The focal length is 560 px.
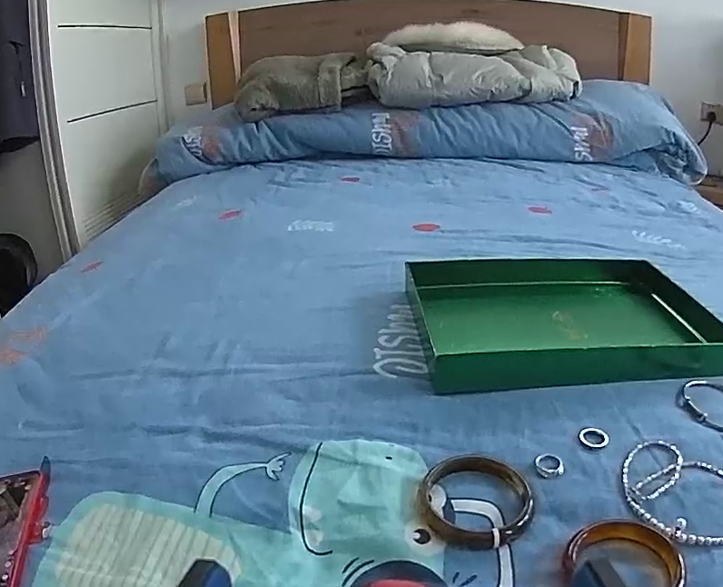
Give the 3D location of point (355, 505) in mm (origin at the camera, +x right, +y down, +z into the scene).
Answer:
(-5, 133, 334)

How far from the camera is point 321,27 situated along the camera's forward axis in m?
1.824

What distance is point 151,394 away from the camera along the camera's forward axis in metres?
0.473

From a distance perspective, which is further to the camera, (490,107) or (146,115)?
(146,115)

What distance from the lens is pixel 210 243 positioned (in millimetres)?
865

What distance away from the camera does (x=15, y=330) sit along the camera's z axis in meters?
0.680

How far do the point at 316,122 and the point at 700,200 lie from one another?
3.345 ft

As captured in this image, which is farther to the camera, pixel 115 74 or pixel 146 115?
pixel 146 115

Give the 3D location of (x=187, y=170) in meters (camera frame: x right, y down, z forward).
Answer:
(-0.482, -0.359, 1.491)

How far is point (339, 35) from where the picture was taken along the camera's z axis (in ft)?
6.002

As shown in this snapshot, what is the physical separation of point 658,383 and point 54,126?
156.1 cm

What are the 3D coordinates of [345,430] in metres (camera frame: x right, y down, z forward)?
(-0.012, 0.100, 0.404)

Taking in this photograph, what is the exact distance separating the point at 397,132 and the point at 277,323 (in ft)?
3.328

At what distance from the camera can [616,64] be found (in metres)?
1.745

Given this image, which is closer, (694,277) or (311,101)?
(694,277)

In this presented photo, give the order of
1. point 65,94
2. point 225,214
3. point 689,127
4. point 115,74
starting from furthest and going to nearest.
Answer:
point 689,127 → point 115,74 → point 65,94 → point 225,214

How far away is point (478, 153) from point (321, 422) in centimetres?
118.8

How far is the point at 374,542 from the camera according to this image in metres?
0.309

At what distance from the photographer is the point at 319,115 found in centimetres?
148.9

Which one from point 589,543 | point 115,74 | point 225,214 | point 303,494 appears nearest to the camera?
point 589,543

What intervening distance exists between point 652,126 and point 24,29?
5.740 feet

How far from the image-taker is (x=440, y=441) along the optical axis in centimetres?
38.7

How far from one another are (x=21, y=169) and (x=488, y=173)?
1.289 m
